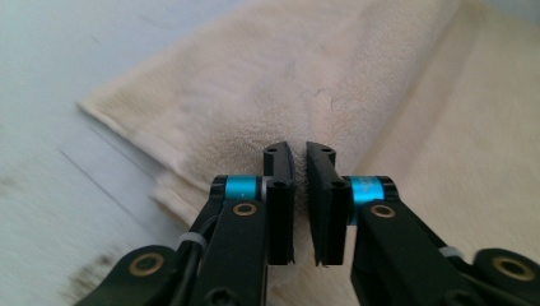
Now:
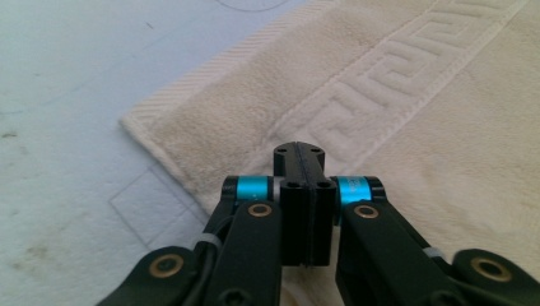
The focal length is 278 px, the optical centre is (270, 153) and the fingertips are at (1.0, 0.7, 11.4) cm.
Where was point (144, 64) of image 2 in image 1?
[91, 65]
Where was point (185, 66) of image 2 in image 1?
[123, 65]
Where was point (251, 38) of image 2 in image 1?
[173, 44]
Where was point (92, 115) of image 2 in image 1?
[51, 100]
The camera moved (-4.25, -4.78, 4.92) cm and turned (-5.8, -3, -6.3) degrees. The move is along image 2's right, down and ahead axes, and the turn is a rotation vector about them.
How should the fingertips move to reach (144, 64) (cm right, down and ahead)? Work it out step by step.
Match in image 1: (91, 65)
Lens distortion: small
Without the rotation = (91, 65) rotated by (5.8, 3, 6.3) degrees = (116, 17)
Shift in y = 17 - 64 = -47 px
Pixels from centre = 17 - 153 = -136 px
Depth = (focal length * move down - pixels from centre * move ahead) / shift = (278 * (-4.78) - (-136) * 4.92) / (-47) = (-1328.84 - (-669.12)) / (-47) = -659.72 / (-47) = 14.0 cm
Right of the camera = (x - centre x) * depth / focal length = (144 - 270) * 14.0 / 278 = -6.3 cm
Down from the camera = (y - centre y) * depth / focal length = (64 - 153) * 14.0 / 278 = -4.5 cm
Offset = (right, down, depth) - fingertips = (-6.3, -4.5, 14.0) - (1.0, 0.7, 11.4) = (-7.3, -5.2, 2.6) cm
Between the fingers? no
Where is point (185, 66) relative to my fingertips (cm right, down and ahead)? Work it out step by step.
Match in image 1: (123, 65)
Lens distortion: small
Without the rotation = (123, 65) rotated by (5.8, 3, 6.3) degrees = (148, 20)
Shift in y = 20 - 66 = -46 px
Pixels from centre = 20 - 153 = -133 px
Depth = (focal length * move down - pixels from centre * move ahead) / shift = (278 * (-4.78) - (-133) * 4.92) / (-46) = (-1328.84 - (-654.36)) / (-46) = -674.48 / (-46) = 14.7 cm
Right of the camera = (x - centre x) * depth / focal length = (185 - 270) * 14.7 / 278 = -4.5 cm
Down from the camera = (y - centre y) * depth / focal length = (66 - 153) * 14.7 / 278 = -4.6 cm
Offset = (right, down, depth) - fingertips = (-4.5, -4.6, 14.7) - (1.0, 0.7, 11.4) = (-5.5, -5.3, 3.3) cm
Between the fingers? no
